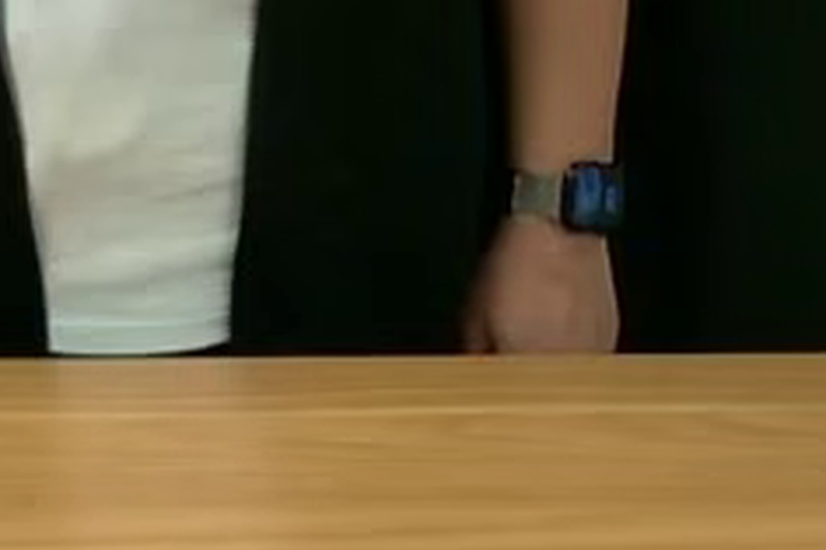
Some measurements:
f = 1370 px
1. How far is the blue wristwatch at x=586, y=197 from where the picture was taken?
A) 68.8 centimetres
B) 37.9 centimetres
A)
